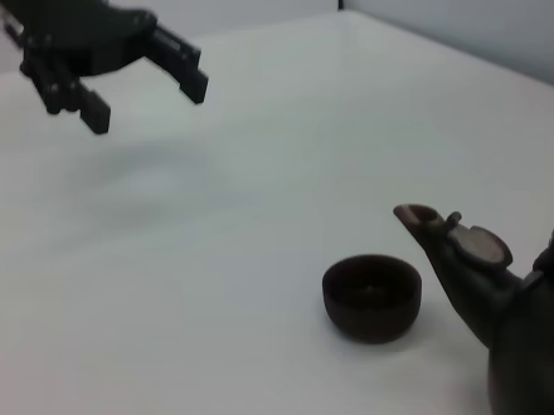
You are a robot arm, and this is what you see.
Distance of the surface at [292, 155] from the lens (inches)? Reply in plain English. Seen from the camera, the surface at [292, 155] lies at a depth of 23.6in.
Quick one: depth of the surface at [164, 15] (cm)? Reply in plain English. The camera is separated from the surface at [164, 15] by 90.4cm.
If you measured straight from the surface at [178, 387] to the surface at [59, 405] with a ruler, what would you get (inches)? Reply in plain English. A string stretched from the surface at [178, 387] to the surface at [59, 405] would measure 2.2in.
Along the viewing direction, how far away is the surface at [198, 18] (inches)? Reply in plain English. The surface at [198, 18] sits 36.4in from the camera.
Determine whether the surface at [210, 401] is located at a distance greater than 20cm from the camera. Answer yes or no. yes
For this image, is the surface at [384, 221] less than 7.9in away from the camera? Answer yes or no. no
